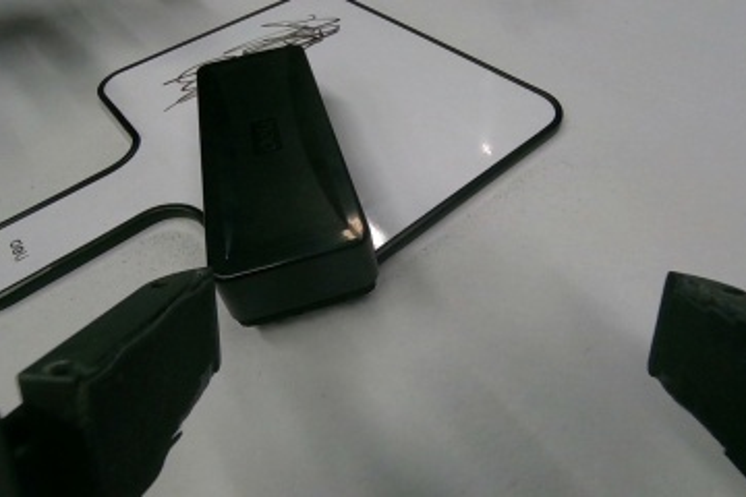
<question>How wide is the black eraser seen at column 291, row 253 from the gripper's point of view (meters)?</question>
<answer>About 0.047 meters.</answer>
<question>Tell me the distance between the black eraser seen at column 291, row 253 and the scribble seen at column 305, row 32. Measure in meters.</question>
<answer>About 0.191 meters.</answer>
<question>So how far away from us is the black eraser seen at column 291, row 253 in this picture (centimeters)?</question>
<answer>About 12.9 centimeters.</answer>
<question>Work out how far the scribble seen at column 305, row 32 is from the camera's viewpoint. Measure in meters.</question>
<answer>About 0.267 meters.</answer>
